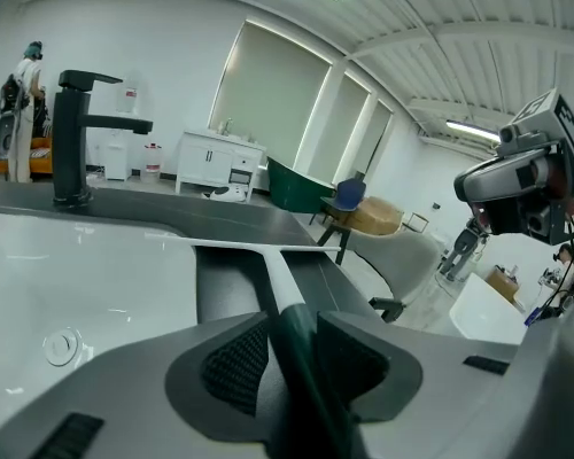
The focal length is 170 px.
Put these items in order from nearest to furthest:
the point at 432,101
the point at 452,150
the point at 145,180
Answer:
the point at 145,180 < the point at 432,101 < the point at 452,150

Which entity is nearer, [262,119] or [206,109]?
[206,109]

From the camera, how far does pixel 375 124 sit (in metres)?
3.165

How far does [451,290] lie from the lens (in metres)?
2.035

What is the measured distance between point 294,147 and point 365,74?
6.699 ft

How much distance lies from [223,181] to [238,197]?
0.412 m

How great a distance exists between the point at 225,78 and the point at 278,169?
157.0 cm

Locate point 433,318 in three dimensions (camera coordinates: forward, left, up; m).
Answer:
(1.373, -1.549, -0.973)

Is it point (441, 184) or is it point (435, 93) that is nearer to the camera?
point (435, 93)

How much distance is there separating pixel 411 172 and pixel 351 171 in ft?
6.768

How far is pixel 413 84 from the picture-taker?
2.161 meters

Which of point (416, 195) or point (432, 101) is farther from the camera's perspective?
point (416, 195)

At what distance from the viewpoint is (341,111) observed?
2821mm

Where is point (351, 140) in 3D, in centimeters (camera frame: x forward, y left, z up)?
(323.1, -134.1, 187.7)

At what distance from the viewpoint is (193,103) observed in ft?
6.356

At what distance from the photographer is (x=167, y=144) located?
2060mm

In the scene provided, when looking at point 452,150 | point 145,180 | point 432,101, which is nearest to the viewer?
point 145,180

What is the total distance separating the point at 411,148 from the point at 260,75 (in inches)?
158.97

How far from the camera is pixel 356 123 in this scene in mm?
3054

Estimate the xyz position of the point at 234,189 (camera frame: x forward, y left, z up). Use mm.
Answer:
(2025, 632, 475)

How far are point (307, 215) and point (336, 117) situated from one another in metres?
1.986

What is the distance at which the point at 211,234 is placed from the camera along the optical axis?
20.5 centimetres

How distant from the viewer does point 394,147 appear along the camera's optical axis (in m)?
3.495
